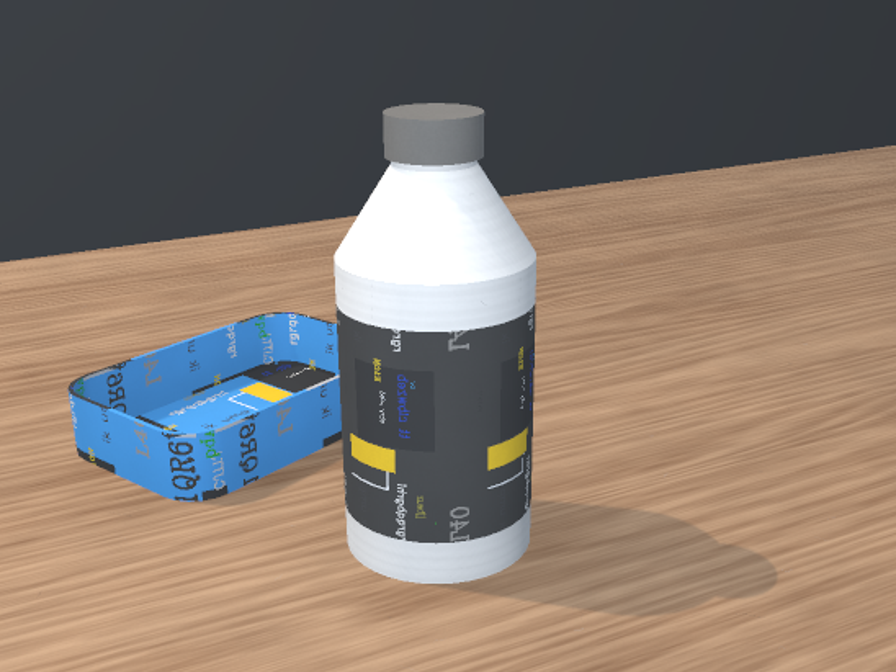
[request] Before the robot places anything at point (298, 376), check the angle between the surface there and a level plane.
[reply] 0 deg
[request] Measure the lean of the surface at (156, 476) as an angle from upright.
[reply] 0 deg
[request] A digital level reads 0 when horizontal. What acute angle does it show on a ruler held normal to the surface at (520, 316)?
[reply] 1 deg
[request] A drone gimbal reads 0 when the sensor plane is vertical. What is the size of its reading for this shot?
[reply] 20 deg
